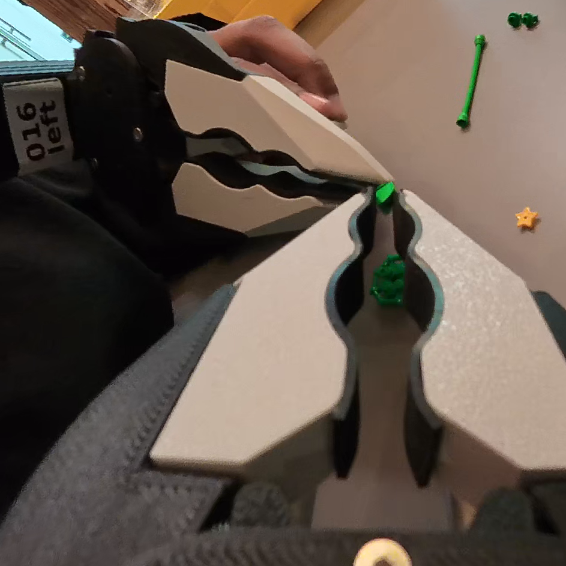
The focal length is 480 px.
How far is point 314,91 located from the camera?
19.9cm

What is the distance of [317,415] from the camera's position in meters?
0.072

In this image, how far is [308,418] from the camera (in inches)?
2.84

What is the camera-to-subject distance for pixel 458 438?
0.067 meters

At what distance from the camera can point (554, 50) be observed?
22.2 cm

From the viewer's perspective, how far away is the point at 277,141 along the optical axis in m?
0.169
